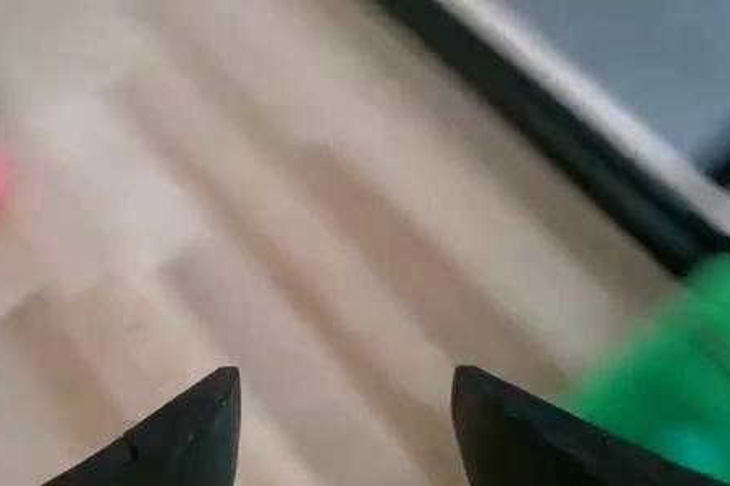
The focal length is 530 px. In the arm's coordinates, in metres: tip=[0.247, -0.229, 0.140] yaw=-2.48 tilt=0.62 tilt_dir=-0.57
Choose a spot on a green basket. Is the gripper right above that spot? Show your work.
Green basket: at (704, 375)
Where the gripper would land: (400, 404)
Gap right in the picture ≈ 0.126 m
Gap up in the picture ≈ 0.011 m
Picture right, in the arm's axes = (cos(yaw), sin(yaw)) = (cos(-2.48), sin(-2.48)) = (-0.789, -0.614)
Picture up, in the arm's axes = (-sin(yaw), cos(yaw)) = (0.614, -0.789)
Move = gap right × picture right + gap up × picture up = 0.126 × (-0.789, -0.614) + 0.011 × (0.614, -0.789) = (-0.093, -0.086) m
Goal = tip + move = (0.247, -0.229) + (-0.093, -0.086) = (0.154, -0.315) m
Length of the move = √((-0.093)² + (-0.086)²) = 0.127 m
Lined up (within 0.02 m)? 0.127 ≥ 0.02, so no
